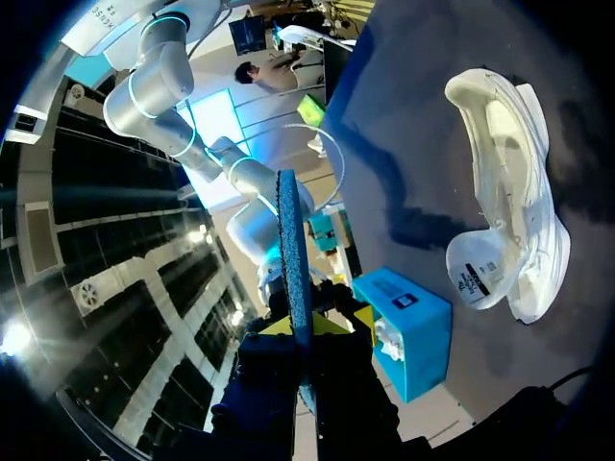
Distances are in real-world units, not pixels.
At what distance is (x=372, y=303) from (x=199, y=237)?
21.915 feet

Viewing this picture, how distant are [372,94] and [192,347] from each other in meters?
5.794

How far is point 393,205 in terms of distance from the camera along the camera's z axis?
0.506 m

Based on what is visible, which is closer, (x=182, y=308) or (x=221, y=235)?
(x=221, y=235)

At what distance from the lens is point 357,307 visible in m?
0.188

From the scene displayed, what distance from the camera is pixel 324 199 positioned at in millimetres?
2343

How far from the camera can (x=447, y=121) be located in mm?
222

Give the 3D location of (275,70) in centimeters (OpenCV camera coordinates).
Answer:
(-26.4, -142.9, 132.0)

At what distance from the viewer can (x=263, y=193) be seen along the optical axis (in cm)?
38.1

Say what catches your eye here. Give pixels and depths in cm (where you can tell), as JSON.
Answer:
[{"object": "shoe", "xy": [509, 211]}, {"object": "insole", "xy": [294, 240], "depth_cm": 7.2}]

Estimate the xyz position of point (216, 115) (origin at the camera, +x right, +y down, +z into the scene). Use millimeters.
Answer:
(-772, -1037, 1418)

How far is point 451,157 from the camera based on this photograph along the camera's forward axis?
251 millimetres

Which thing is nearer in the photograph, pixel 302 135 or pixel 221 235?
pixel 302 135

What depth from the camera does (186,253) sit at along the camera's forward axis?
17.237 ft

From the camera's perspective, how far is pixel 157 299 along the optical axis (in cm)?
358.3

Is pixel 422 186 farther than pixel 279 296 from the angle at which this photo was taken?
Yes

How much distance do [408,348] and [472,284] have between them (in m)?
0.310

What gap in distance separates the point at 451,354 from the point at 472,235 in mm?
440
